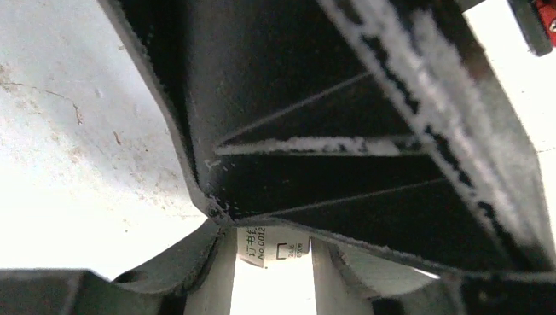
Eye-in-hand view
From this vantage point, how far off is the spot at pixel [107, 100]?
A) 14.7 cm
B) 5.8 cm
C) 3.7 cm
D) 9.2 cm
A
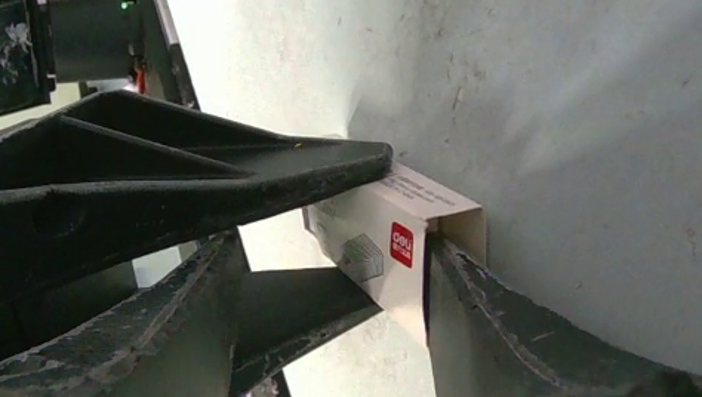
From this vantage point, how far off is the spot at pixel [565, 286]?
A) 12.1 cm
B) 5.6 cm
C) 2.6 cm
A
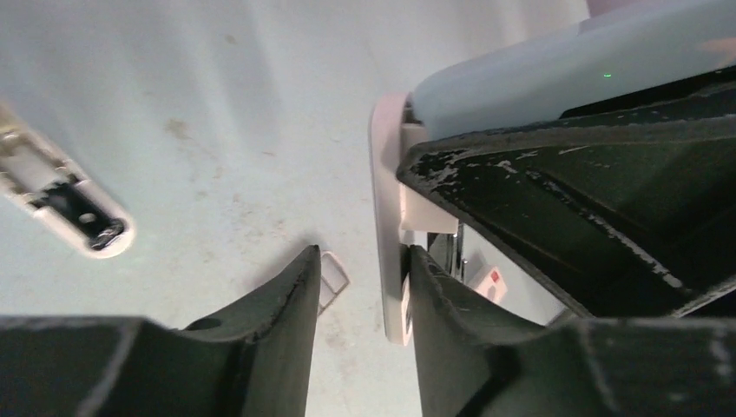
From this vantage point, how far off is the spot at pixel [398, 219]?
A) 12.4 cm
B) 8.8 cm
A
